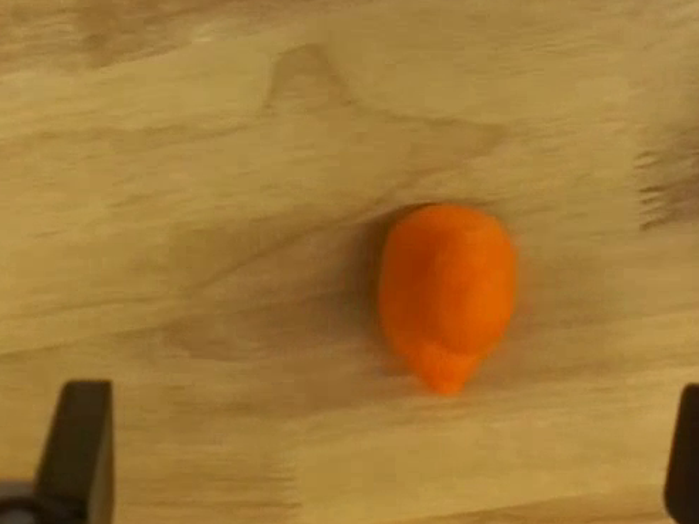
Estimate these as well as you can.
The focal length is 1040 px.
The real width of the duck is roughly 1.4 inches.
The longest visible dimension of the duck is 2.0 inches.
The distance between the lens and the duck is 10.2 inches.
